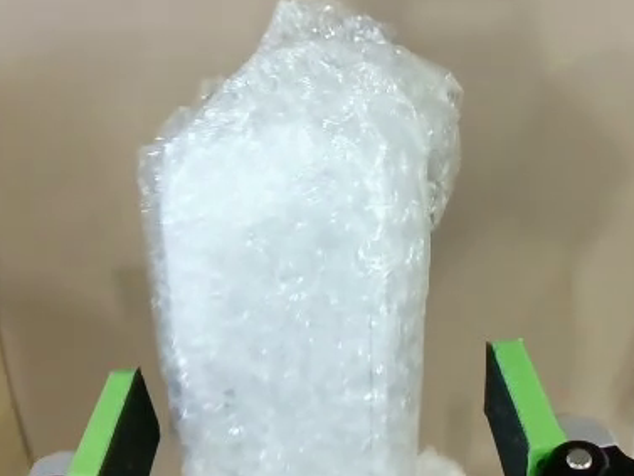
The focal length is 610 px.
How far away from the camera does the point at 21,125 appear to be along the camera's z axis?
7.66 inches

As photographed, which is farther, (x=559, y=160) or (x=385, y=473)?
(x=559, y=160)

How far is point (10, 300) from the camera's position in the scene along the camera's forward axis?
0.699ft

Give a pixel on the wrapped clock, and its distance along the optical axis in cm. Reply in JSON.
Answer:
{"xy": [300, 239], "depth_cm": 11.4}

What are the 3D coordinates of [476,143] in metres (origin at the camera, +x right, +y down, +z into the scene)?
(0.050, -0.029, 0.185)

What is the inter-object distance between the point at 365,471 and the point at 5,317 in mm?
159

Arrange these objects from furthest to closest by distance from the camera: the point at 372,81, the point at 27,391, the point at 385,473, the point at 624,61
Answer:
the point at 27,391 → the point at 624,61 → the point at 385,473 → the point at 372,81

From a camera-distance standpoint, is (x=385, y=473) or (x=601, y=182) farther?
(x=601, y=182)

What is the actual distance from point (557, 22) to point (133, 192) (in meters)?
0.148

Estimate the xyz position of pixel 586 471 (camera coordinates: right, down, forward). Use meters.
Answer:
(0.046, 0.040, 0.092)

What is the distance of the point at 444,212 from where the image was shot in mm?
191

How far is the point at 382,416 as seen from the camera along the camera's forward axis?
12.4 cm

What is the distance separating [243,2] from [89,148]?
71 millimetres

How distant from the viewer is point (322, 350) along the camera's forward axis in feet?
0.395

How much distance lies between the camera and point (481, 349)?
204 mm

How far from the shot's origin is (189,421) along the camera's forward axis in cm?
13.0

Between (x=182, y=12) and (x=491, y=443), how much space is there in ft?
0.610

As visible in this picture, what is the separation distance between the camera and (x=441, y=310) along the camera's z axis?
20.1 cm
